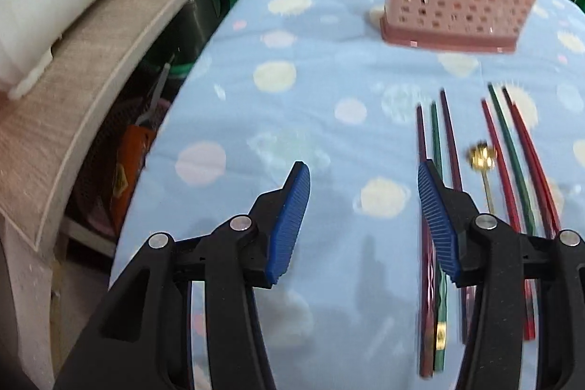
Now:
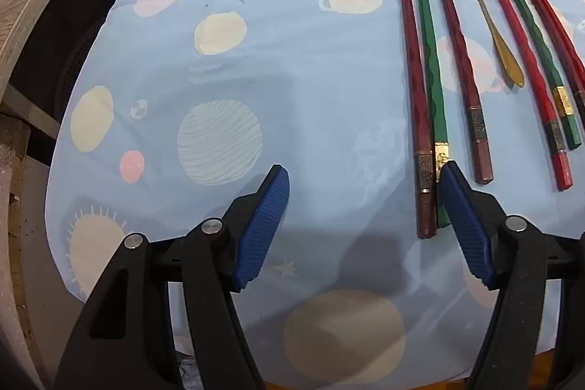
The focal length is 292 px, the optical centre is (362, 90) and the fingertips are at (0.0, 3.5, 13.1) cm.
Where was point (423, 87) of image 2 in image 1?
[433, 286]
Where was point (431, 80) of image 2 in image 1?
[439, 279]
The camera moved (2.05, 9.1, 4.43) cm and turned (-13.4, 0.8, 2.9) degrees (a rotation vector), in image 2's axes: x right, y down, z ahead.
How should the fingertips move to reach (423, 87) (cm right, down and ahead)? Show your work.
Match in image 1: (433, 286)
Lens distortion: too large to triangulate
Depth by eye ≈ 15.1 cm
Right of the camera = (x - centre x) * depth / focal length = (423 - 362) * 15.1 / 292 = 3.2 cm
Down from the camera = (y - centre y) * depth / focal length = (87 - 90) * 15.1 / 292 = -0.2 cm
Offset = (right, down, depth) - fingertips = (3.2, -0.2, 15.1) - (0.0, 3.5, 13.1) = (3.2, -3.7, 2.0) cm
Would closing now pinch that exact spot? no
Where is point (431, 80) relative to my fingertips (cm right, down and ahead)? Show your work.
Match in image 1: (439, 279)
Lens distortion: too large to triangulate
Depth by eye ≈ 15.3 cm
Right of the camera = (x - centre x) * depth / focal length = (431 - 362) * 15.3 / 292 = 3.6 cm
Down from the camera = (y - centre y) * depth / focal length = (80 - 90) * 15.3 / 292 = -0.5 cm
Offset = (right, down, depth) - fingertips = (3.6, -0.5, 15.3) - (0.0, 3.5, 13.1) = (3.6, -4.0, 2.2) cm
Would closing now pinch that exact spot? no
